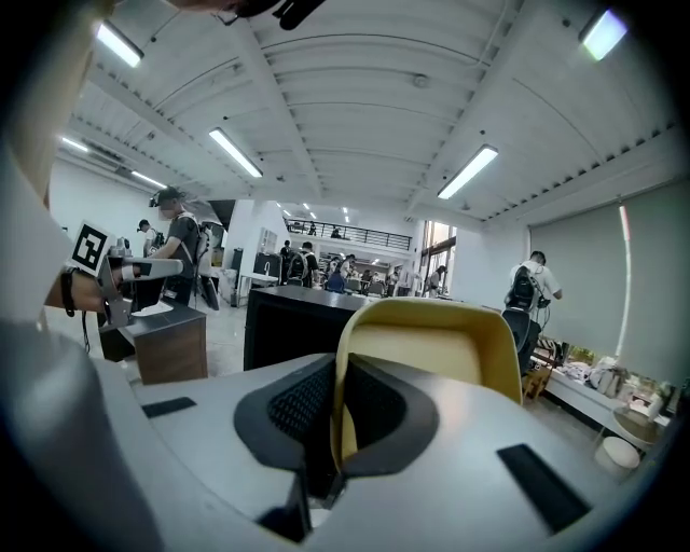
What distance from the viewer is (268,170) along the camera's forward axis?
109.73 inches

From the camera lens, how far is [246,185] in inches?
135.04

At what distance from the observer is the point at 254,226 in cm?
361.5

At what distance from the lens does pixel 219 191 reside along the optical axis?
3591mm

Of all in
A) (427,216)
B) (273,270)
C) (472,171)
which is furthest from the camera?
(273,270)

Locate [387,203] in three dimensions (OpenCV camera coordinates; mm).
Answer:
(958, -1525, 3302)

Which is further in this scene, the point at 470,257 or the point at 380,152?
the point at 470,257

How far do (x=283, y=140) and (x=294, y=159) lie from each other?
0.456 meters

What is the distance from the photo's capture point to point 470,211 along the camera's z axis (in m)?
2.816

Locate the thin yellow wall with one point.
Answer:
(431,345)

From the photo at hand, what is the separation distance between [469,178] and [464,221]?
2000mm

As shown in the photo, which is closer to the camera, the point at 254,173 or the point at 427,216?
the point at 254,173

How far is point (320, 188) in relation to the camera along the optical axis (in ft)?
10.349

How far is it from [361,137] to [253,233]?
315.4 centimetres

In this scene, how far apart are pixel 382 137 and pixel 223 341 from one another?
3411 mm

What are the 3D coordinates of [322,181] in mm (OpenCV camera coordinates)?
(-414, -1863, 3030)

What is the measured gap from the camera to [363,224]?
5.338 m

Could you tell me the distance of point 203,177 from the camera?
2945 millimetres
